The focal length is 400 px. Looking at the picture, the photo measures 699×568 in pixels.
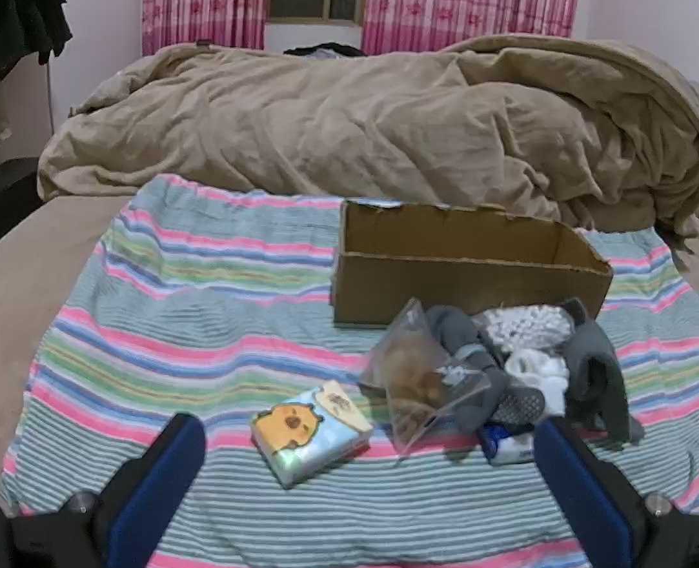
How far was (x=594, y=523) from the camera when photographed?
0.064m

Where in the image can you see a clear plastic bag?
(421, 375)

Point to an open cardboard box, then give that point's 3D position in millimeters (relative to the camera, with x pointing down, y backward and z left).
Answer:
(466,272), at (-10, -304, -93)

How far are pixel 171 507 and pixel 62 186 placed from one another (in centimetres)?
75.5

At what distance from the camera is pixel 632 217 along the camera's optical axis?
58.6 centimetres

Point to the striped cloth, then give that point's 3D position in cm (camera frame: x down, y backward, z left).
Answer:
[176, 343], at (4.9, -31.2, 14.8)

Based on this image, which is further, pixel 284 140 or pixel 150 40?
pixel 150 40

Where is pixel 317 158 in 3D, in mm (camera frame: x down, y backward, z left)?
(-179, -544, 47)

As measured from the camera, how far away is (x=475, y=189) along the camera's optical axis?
0.519 metres

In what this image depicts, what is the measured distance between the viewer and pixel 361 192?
0.548m

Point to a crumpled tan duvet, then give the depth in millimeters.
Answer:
(370, 130), 542 millimeters

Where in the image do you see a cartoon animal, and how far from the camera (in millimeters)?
[308, 430], 218 millimeters

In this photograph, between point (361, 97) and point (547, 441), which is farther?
point (361, 97)

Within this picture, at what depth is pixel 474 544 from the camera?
0.185 meters

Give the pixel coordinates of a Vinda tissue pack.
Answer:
(505, 443)

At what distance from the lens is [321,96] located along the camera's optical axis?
63.8 centimetres

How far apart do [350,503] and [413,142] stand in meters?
0.465

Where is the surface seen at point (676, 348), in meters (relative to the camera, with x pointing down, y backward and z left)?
(0.069, -0.347, -0.387)

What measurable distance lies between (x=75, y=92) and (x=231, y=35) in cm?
112.5

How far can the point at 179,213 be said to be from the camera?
442 mm

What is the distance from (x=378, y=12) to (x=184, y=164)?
2.396 meters

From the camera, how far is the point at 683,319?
391mm

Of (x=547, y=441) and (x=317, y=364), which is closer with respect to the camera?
(x=547, y=441)
